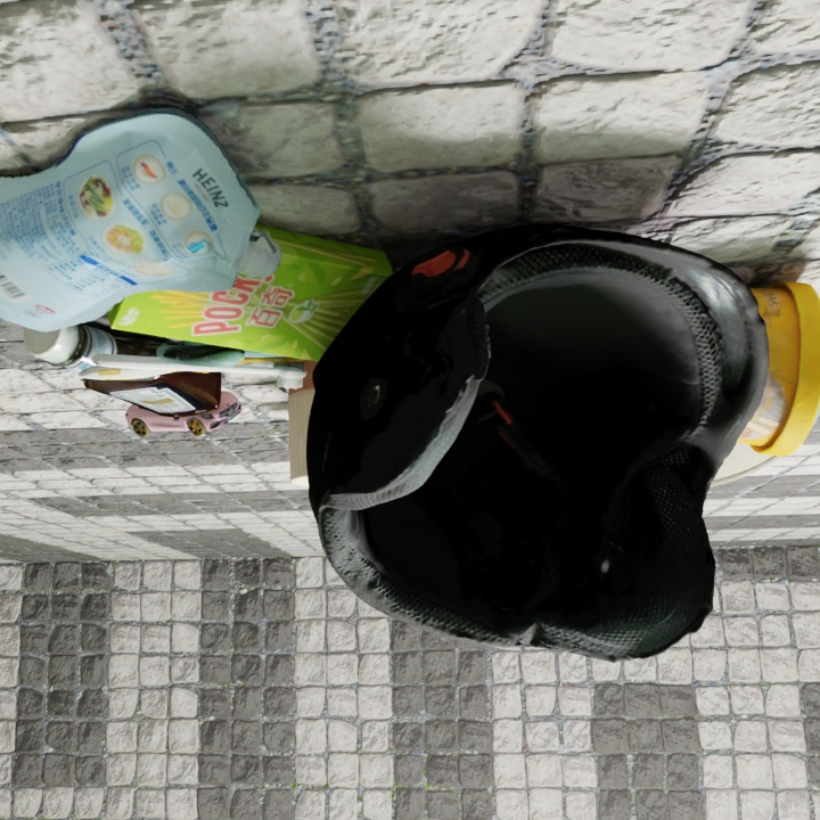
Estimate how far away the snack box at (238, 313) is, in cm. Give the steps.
Edges: (109, 323), (391, 270)
Physical span ≈ 17.4 cm
Apparent span = √((391 − 109)² + (323 − 270)²) = 287 px
Focal length ≈ 1050 px
Depth = focal length × physical span / apparent span = 1050 × 17.4 / 287 = 63.7 cm
